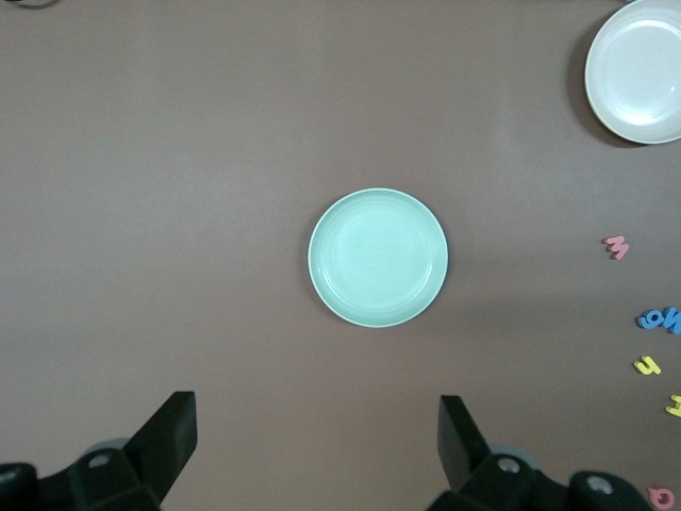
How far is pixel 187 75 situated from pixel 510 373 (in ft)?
2.15

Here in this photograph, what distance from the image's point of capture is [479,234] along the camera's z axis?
61.4 centimetres

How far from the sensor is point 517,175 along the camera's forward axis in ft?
1.99

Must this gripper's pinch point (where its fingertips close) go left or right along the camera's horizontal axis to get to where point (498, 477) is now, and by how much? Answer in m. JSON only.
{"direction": "right", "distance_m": 0.048}

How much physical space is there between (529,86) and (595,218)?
0.22m

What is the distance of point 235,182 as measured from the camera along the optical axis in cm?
60.7

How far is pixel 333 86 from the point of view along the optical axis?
597mm

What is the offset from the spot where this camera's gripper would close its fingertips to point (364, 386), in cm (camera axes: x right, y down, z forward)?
(4.2, 13.3, 46.9)

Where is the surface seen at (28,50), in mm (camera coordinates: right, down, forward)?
(-457, -303, 593)

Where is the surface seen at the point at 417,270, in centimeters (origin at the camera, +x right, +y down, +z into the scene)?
(10.9, 1.6, 61.1)

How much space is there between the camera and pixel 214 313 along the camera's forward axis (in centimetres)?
62.4

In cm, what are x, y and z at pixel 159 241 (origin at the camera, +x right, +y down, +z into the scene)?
(-27.6, -2.8, 61.5)

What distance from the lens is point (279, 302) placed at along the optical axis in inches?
24.49

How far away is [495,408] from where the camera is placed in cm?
63.7

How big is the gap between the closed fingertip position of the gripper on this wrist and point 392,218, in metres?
0.46

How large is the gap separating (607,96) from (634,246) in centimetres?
22.5

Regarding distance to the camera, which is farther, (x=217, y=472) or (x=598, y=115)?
(x=217, y=472)

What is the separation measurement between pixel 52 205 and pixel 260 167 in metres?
0.32

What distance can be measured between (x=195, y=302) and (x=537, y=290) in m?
0.52

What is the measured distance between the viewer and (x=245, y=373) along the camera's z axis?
63.1 cm

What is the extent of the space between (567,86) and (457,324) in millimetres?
384

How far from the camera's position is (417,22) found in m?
0.59

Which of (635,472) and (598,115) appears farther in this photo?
(635,472)

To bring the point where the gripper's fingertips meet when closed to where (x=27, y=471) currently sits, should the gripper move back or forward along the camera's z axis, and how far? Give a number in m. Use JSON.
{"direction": "back", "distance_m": 0.059}
